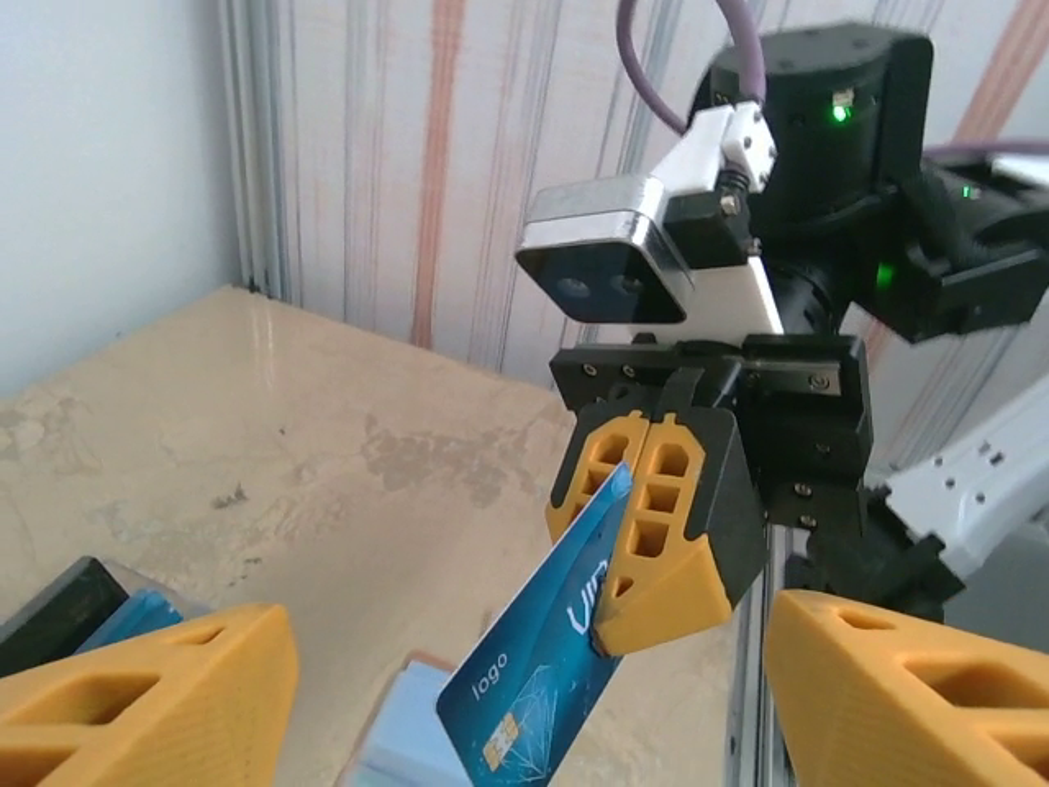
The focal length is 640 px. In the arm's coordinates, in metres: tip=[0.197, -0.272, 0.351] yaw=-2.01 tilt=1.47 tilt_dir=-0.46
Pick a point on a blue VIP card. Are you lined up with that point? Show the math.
Blue VIP card: pixel (515, 705)
Where the gripper would land, going straight down: below the picture
Offset right in the picture ≈ 0.007 m
Offset up in the picture ≈ 0.024 m
Picture right, in the arm's axes = (cos(yaw), sin(yaw)) = (cos(-2.01), sin(-2.01)) = (-0.425, -0.905)
Picture up, in the arm's axes = (-sin(yaw), cos(yaw)) = (0.905, -0.425)
Move = offset right × picture right + offset up × picture up = 0.007 × (-0.425, -0.905) + 0.024 × (0.905, -0.425) = (0.019, -0.017) m
Target = tip + move = (0.197, -0.272) + (0.019, -0.017) = (0.216, -0.289) m
Length of the move = √(0.019² + (-0.017)²) = 0.025 m
Lined up (within 0.02 m)? 0.025 ≥ 0.02, so no
